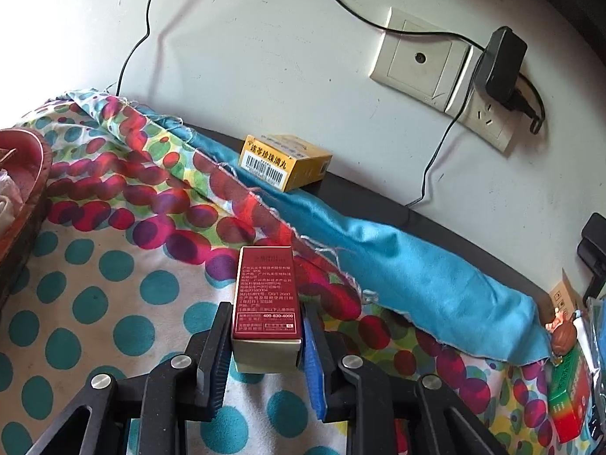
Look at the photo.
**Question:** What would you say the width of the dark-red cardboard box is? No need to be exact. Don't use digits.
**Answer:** Three centimetres.

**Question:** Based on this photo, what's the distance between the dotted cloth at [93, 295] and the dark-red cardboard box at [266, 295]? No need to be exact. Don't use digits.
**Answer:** Ten centimetres.

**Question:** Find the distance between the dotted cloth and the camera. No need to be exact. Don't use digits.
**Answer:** Thirteen centimetres.

